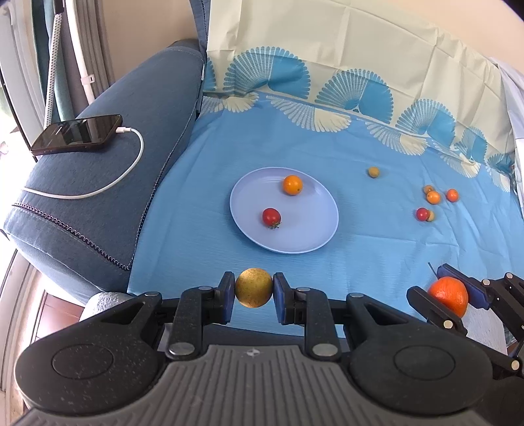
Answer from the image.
(1) Would panning the wrist camera slightly left bring the blue cloth near column 379, row 253 nearer the image centre?
Solution: no
(2) To tow the blue cloth near column 379, row 253 further from the centre of the photo, which side of it should the rope be tied to, left or right?
Solution: right
(3) In a horizontally flipped copy of this image, which side of the dark phone would the small yellow-brown fruit near column 253, row 286 be on, right or left?
Solution: left
(4) To touch the small yellow-brown fruit near column 253, row 286 and then the dark phone, should the gripper travel to the right or left?
Solution: left
